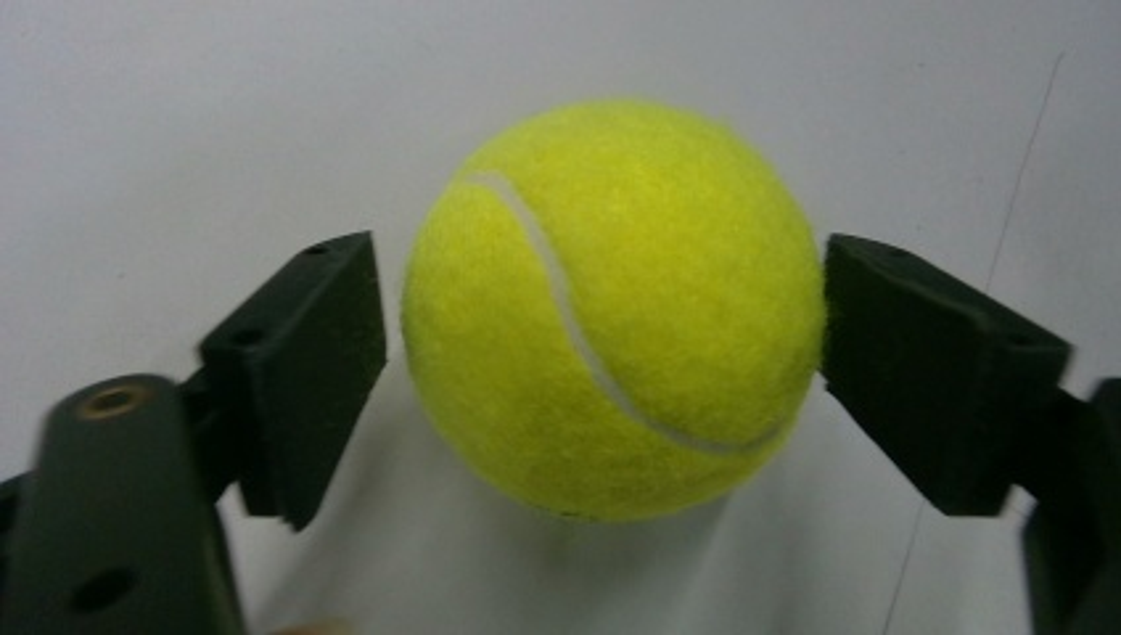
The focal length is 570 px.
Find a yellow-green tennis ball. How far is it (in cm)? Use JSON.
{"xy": [612, 318], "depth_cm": 6.4}
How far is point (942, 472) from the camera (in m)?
0.08
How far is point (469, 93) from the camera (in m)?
0.15
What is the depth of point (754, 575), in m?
0.11
